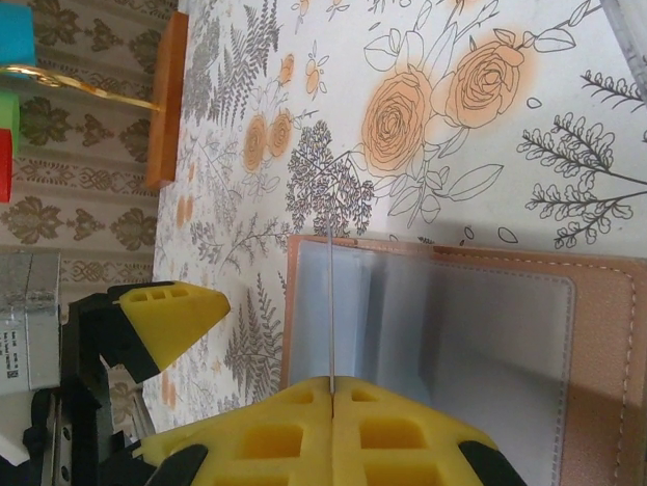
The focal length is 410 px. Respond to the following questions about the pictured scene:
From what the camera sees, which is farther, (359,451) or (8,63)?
(8,63)

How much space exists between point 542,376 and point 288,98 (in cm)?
20.4

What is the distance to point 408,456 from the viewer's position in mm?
60

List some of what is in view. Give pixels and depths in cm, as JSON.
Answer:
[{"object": "open card holder", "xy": [481, 338], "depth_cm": 10.7}]

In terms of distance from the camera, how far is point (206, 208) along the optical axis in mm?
374

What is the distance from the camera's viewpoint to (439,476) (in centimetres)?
5.8

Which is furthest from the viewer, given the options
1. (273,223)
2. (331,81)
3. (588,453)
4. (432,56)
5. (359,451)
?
(273,223)

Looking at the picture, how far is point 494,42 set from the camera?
12.2cm

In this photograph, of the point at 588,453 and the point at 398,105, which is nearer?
the point at 588,453

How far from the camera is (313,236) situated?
197mm

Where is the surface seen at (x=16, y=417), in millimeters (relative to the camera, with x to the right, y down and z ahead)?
(-129, 73, 169)

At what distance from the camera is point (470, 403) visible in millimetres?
108

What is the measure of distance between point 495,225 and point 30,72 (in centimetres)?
55.2

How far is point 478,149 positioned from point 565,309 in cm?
5.7

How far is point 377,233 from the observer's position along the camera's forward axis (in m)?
0.163

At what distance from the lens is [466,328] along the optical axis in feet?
0.365

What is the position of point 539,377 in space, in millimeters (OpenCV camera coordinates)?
(50, 31, 93)

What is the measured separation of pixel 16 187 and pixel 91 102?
0.531ft
